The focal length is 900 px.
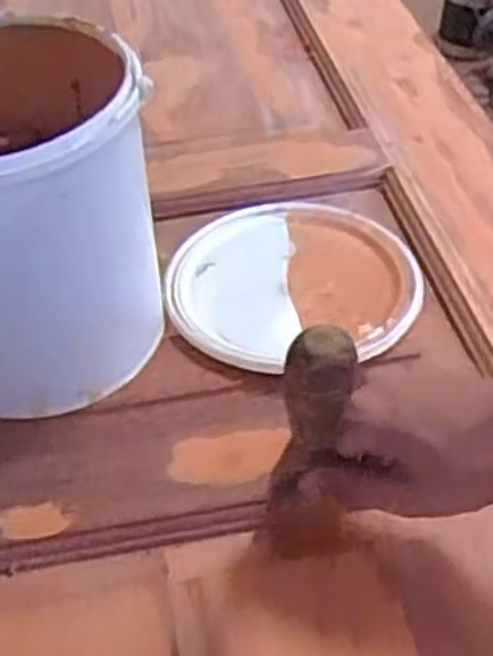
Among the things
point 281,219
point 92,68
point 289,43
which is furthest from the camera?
point 289,43

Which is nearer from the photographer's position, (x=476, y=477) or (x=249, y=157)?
(x=476, y=477)

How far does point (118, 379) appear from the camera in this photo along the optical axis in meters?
0.583

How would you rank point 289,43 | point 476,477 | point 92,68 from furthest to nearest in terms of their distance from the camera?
1. point 289,43
2. point 92,68
3. point 476,477

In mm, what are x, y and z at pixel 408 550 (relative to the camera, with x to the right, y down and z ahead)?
(89, 123, 495)

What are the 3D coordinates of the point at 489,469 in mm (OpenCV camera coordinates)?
(112, 66, 421)

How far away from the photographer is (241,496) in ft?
1.698

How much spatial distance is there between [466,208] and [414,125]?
0.116 meters

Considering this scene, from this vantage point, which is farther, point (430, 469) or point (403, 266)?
point (403, 266)

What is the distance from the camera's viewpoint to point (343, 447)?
447 mm

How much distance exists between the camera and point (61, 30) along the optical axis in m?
0.571

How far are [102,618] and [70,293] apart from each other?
0.615 feet

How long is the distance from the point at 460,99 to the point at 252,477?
453 millimetres

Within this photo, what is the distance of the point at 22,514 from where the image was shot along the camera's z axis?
51.2cm

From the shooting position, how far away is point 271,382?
58.5 centimetres

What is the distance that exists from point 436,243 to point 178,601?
13.56 inches

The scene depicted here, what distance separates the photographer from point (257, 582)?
48.4 cm

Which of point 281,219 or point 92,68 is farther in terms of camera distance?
point 281,219

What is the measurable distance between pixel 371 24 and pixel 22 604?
2.288 feet

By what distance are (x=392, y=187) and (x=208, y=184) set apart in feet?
0.489

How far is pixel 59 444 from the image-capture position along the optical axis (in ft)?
1.817

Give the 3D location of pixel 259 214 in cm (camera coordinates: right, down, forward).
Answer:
(0.9, -8.7, 70.6)

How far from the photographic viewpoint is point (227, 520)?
0.514m
